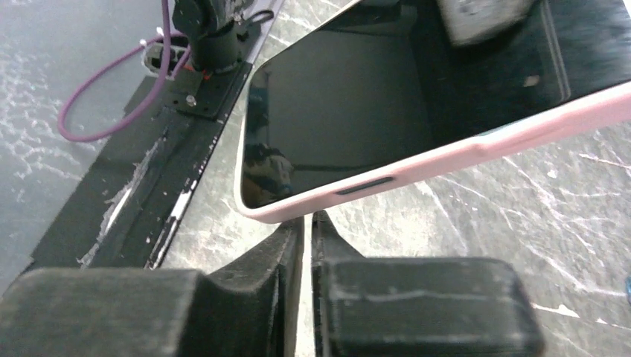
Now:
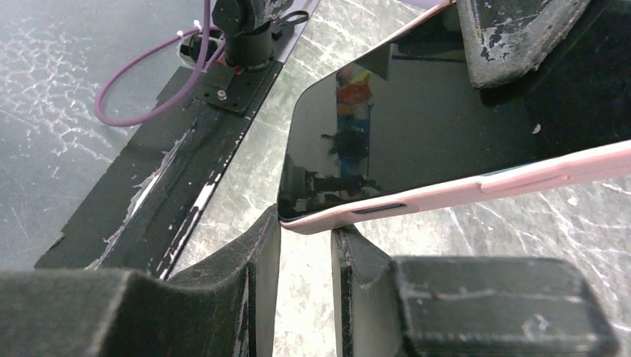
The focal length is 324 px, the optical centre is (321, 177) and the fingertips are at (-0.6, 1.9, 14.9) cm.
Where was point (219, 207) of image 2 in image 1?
[198, 214]
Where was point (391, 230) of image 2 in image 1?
[375, 221]
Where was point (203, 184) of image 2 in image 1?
[179, 193]
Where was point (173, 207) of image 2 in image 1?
[149, 220]
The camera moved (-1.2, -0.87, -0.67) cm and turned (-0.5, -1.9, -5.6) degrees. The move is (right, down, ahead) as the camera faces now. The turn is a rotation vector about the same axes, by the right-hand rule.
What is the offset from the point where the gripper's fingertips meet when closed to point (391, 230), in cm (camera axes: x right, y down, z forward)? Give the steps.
Match in image 1: (375, 221)
Lens distortion: small
Corrected for the turn = (375, 221) rotated by (0.5, 1.9, 5.6) degrees = (382, 224)
Parallax in x = 382 - 391 = -9 px, too small to triangulate
Depth ≈ 37.1 cm
Right of the camera = (x - centre x) · depth / focal length = (391 - 321) · 37.1 / 324 = 8.0 cm
Down from the camera = (y - centre y) · depth / focal length = (230 - 177) · 37.1 / 324 = 6.1 cm
From the fingertips = (right, down, depth) - fingertips = (8.0, 6.1, 37.1) - (-0.6, 1.9, 14.9) = (8.6, 4.2, 22.2) cm
Between the fingers? no
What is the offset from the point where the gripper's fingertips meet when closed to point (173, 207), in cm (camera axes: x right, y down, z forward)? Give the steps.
Match in image 1: (149, 220)
Lens distortion: small, but the shift is too small to rely on once the turn is undone
Depth ≈ 35.1 cm
Right of the camera ≈ -16.1 cm
Down from the camera ≈ 3.4 cm
From the fingertips = (right, down, depth) - fingertips = (-16.1, 3.4, 35.1) - (-0.6, 1.9, 14.9) = (-15.5, 1.5, 20.2) cm
Between the fingers? no
